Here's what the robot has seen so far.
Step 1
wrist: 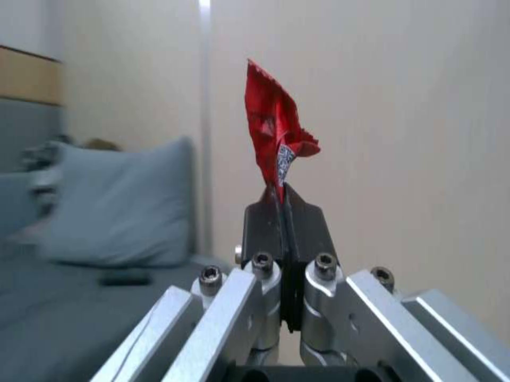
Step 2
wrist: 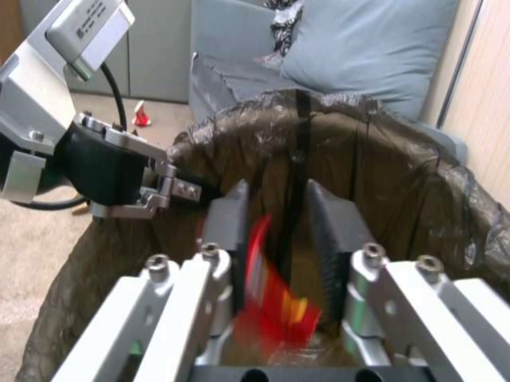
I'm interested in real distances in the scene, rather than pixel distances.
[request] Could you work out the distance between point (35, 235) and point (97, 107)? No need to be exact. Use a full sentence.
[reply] The real-world distance between point (35, 235) and point (97, 107) is approximately 104 centimetres.
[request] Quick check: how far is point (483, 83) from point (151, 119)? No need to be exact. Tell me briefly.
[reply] The Euclidean distance from point (483, 83) to point (151, 119) measures 149 centimetres.
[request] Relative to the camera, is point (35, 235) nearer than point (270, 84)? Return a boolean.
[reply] true
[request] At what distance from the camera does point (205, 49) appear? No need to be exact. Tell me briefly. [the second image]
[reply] Looking through the camera, point (205, 49) is about 161 centimetres away.
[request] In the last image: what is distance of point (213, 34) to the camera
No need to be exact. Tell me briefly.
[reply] The distance between the lens and point (213, 34) is 161 centimetres.
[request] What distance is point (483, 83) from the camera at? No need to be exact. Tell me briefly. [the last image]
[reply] Measured from the camera, point (483, 83) is 86 centimetres away.
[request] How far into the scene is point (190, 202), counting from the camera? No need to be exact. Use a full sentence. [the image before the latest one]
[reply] Relative to the camera, point (190, 202) sits at a depth of 112 centimetres.
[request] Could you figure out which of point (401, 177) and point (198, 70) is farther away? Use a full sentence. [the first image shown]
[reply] Of point (401, 177) and point (198, 70), the camera is farther from point (198, 70).
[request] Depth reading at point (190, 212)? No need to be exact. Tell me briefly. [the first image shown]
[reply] Point (190, 212) appears at a camera distance of 112 centimetres.
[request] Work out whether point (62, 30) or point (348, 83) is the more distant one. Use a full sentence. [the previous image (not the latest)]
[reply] Between point (348, 83) and point (62, 30), the one that lies farther from the camera is point (62, 30).
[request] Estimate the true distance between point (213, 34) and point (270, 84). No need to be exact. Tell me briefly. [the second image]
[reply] The distance from point (213, 34) to point (270, 84) is 77 centimetres.
